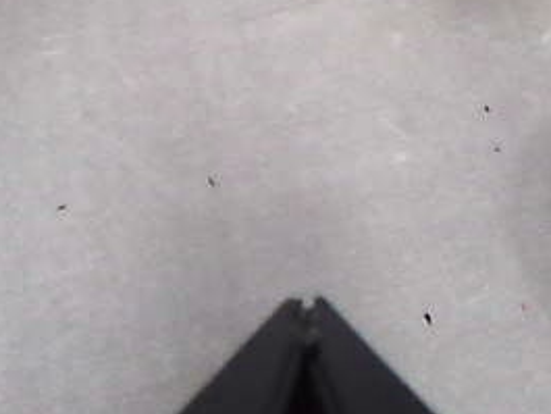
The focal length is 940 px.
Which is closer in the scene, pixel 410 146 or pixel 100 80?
pixel 410 146

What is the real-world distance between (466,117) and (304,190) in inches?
3.63

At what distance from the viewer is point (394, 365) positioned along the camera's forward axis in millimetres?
403

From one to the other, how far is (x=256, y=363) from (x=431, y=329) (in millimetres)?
311

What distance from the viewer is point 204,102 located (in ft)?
1.584

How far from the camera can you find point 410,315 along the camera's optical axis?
415 millimetres

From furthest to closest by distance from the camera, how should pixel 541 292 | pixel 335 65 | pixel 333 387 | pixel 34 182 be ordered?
1. pixel 335 65
2. pixel 34 182
3. pixel 541 292
4. pixel 333 387

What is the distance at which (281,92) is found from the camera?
1.592 feet

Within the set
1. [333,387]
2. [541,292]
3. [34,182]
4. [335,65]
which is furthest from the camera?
[335,65]

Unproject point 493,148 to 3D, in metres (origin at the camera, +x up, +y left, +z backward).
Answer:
(0.029, -0.107, -0.460)

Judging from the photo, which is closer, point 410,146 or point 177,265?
point 177,265

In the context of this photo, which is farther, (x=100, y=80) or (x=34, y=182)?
(x=100, y=80)

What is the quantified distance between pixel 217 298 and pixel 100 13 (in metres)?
0.190

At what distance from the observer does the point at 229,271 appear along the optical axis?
43.0cm

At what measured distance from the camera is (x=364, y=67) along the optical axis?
19.35 inches

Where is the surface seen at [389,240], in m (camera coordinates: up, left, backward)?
(-0.015, -0.053, -0.435)

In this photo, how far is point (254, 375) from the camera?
10.6cm

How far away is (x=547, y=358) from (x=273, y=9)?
23.9cm

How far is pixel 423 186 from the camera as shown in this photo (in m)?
0.450

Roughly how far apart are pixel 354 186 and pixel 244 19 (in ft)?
0.408

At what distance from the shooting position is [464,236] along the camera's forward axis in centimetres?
43.5

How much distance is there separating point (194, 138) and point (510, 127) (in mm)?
158

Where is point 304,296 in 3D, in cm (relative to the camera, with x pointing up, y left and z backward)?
(-4.0, -1.3, -42.2)
